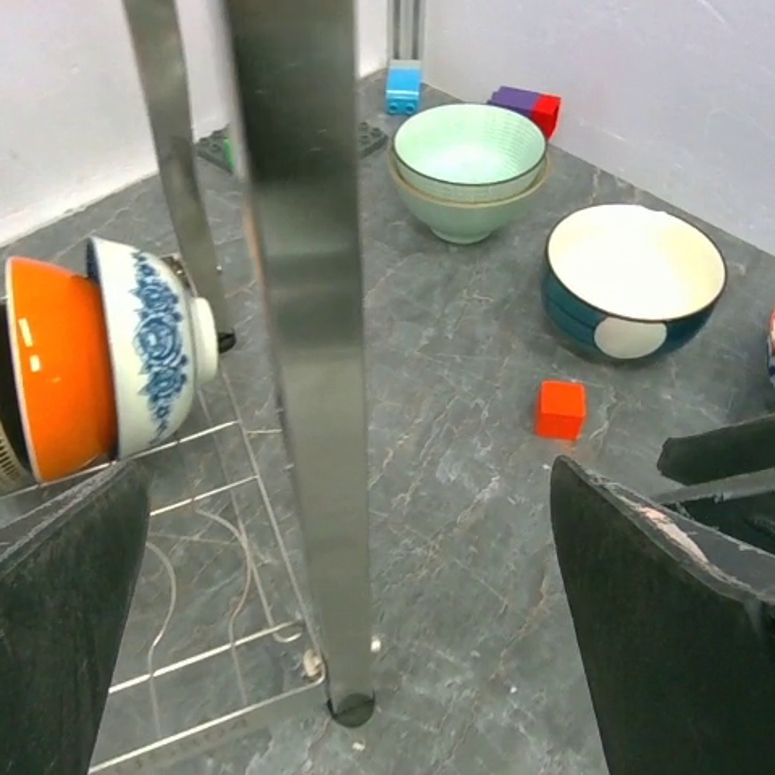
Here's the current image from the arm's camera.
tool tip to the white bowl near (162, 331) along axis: 6.0 in
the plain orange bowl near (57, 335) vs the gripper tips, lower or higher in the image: higher
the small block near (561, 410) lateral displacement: right 4.9 in
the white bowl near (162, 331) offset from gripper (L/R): left 3.5 in
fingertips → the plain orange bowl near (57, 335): 8.4 in
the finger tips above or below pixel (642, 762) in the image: above
